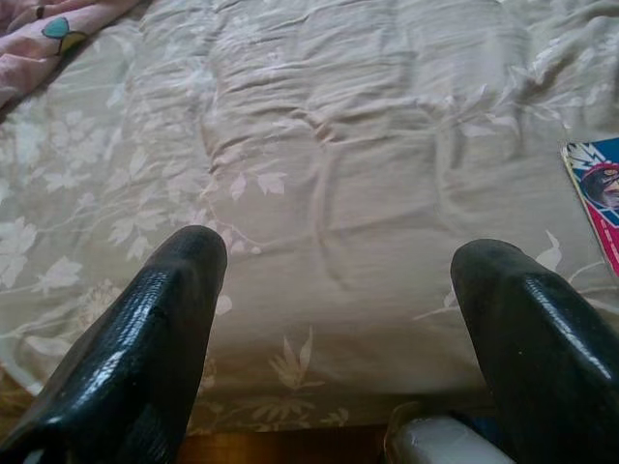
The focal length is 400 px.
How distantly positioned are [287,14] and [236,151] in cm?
27.0

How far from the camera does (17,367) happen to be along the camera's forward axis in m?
0.42

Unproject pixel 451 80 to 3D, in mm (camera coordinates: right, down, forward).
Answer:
(174, -184, 466)

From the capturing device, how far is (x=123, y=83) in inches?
23.99

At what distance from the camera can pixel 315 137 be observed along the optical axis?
472 mm

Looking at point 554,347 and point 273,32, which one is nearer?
point 554,347

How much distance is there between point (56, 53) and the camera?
2.133ft

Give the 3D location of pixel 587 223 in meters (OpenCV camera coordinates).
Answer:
(0.258, -0.008, 0.352)

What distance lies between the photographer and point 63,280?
45.3cm

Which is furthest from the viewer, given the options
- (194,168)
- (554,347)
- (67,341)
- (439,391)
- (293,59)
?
(293,59)

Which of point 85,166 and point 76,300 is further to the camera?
point 85,166

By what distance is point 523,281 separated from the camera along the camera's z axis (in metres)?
0.07

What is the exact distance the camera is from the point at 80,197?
0.51 metres

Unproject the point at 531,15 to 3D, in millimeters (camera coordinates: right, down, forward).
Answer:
(289, -279, 493)

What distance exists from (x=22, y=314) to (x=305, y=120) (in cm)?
40.1

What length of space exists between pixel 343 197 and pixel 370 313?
131 mm

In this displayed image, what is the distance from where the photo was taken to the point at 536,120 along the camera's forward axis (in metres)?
0.41

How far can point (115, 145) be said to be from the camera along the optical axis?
1.782 feet

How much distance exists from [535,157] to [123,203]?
0.48 m

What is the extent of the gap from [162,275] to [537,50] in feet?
1.77

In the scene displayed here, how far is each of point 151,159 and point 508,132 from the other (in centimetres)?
43.7

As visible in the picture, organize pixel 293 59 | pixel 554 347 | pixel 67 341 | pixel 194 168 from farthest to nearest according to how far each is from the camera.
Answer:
pixel 293 59, pixel 194 168, pixel 67 341, pixel 554 347

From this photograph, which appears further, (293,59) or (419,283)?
(293,59)
